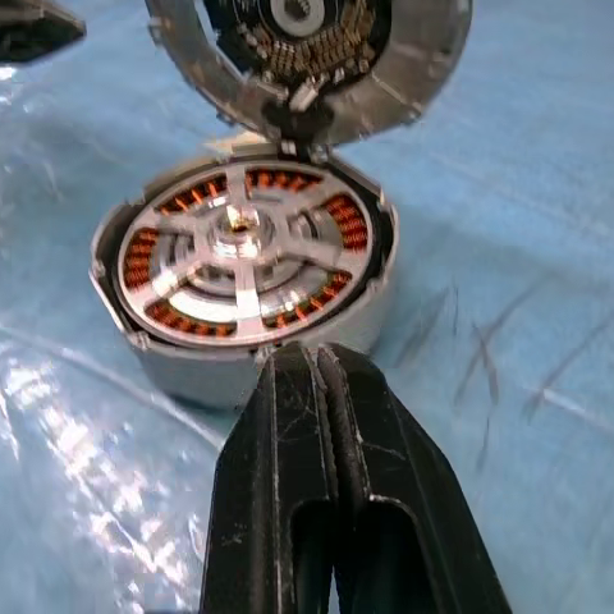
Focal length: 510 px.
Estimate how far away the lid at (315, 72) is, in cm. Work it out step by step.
Physical size ~ 8.4 cm
Edges: (182, 72), (450, 72)
Size in the image = 450 - 182 = 268 px
Distance from the camera = focal length * physical size / size in the image = 510 * 8.4 / 268 = 16.0 cm
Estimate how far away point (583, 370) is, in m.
0.146
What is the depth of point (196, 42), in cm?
16.0
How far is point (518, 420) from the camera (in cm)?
13.9
